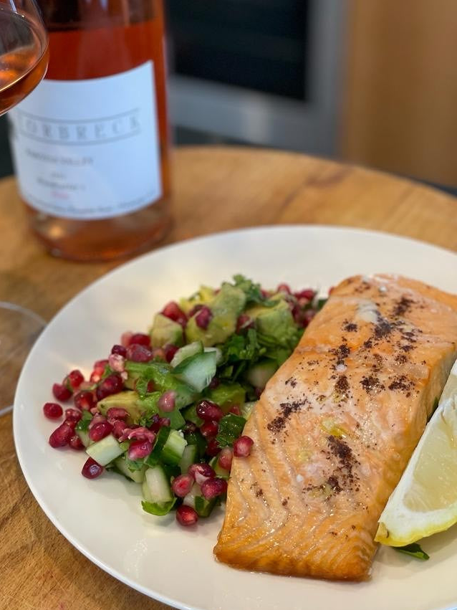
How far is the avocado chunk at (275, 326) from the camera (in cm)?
27.9
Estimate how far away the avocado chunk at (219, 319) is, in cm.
28.5
